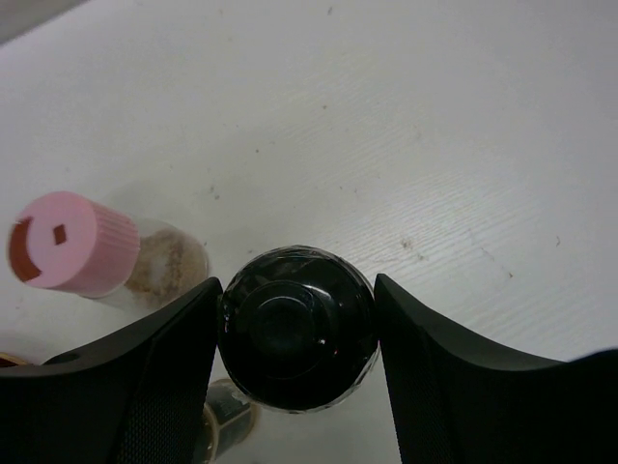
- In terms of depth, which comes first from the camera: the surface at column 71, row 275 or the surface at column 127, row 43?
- The surface at column 71, row 275
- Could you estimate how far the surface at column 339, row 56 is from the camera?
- Approximately 301 mm
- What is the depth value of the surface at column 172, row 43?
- Approximately 331 mm
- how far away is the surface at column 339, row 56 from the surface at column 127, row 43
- Approximately 194 mm
